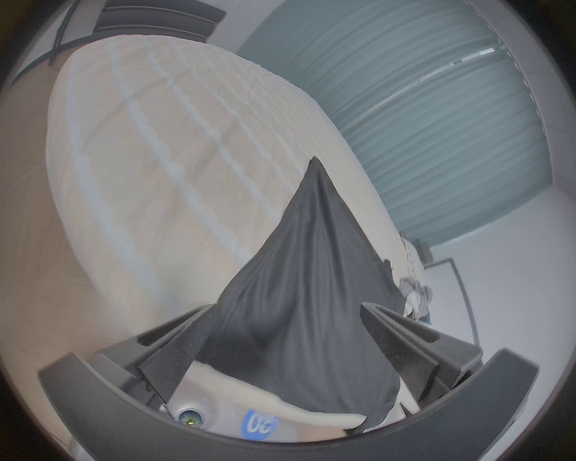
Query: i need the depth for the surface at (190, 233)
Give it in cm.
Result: 12.7 cm.
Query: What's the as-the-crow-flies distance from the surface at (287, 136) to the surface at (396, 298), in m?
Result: 0.639 m.
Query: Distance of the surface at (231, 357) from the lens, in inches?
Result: 4.4 in.
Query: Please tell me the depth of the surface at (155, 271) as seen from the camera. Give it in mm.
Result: 97 mm.
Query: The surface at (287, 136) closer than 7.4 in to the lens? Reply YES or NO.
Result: NO.
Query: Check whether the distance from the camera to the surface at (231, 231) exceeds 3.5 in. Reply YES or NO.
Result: YES.
